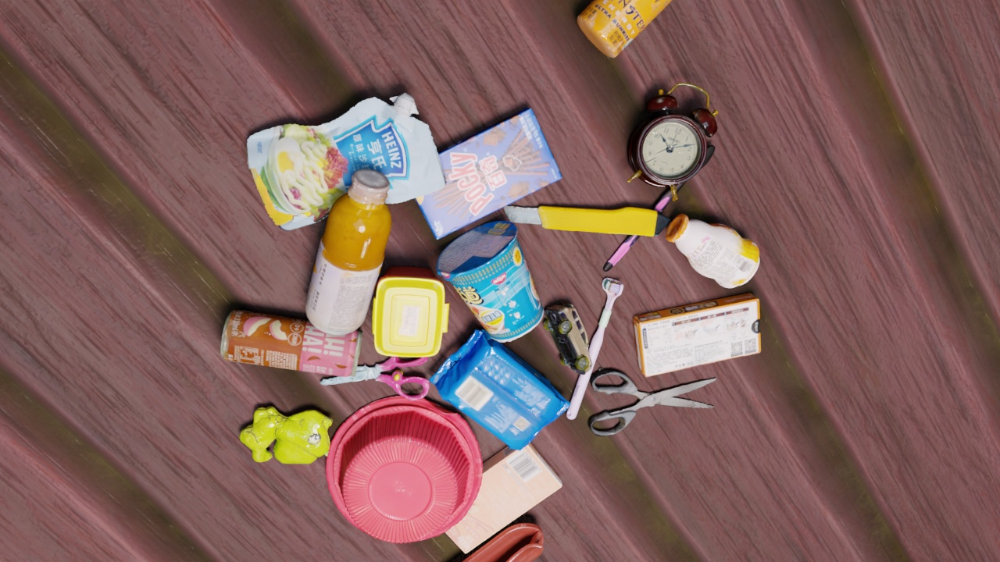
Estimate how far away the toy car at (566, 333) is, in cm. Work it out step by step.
Edge pixels: (553, 303), (585, 372)
True size parallel to the image plane ≈ 9.1 cm
Apparent size = √((585 - 553)² + (372 - 303)²) = 76 px
Focal length ≈ 720 px
Distance = focal length · true size / apparent size = 720 · 9.1 / 76 = 86.2 cm
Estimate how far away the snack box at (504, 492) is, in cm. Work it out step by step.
Edge pixels: (445, 534), (547, 463)
True size parallel to the image plane ≈ 15.9 cm
Apparent size = √((547 - 445)² + (534 - 463)²) = 124 px
Distance = focal length · true size / apparent size = 720 · 15.9 / 124 = 92.3 cm
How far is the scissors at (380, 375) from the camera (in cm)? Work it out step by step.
Edge pixels: (320, 380), (429, 385)
True size parallel to the image plane ≈ 12.9 cm
Apparent size = √((429 - 320)² + (385 - 380)²) = 109 px
Distance = focal length · true size / apparent size = 720 · 12.9 / 109 = 85.2 cm
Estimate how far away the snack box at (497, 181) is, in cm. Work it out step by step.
Edge pixels: (419, 206), (547, 142)
True size parallel to the image plane ≈ 15.7 cm
Apparent size = √((547 - 419)² + (206 - 142)²) = 143 px
Distance = focal length · true size / apparent size = 720 · 15.7 / 143 = 79.0 cm
